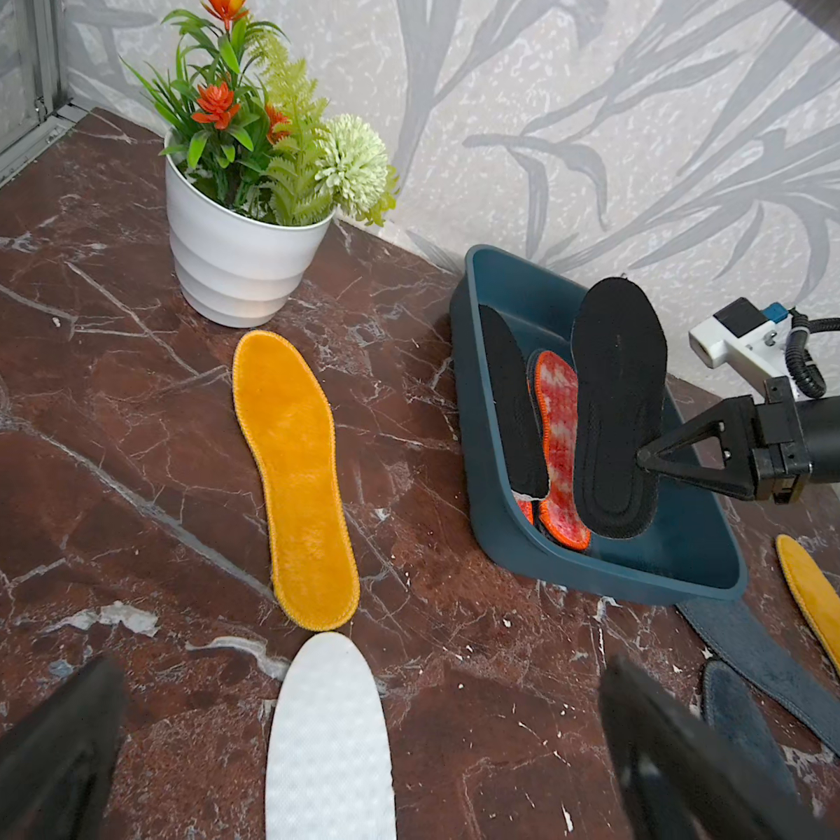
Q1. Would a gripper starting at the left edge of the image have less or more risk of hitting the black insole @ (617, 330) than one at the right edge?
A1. less

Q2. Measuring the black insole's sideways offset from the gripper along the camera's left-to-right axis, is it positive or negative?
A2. positive

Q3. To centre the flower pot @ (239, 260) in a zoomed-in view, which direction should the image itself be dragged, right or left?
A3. right

